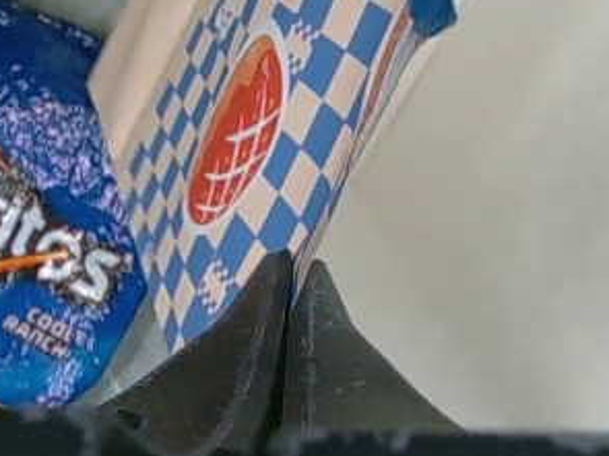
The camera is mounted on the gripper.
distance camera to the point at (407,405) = 83 millimeters
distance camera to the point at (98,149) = 415 millimeters
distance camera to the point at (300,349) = 99 millimeters
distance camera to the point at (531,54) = 355 millimeters
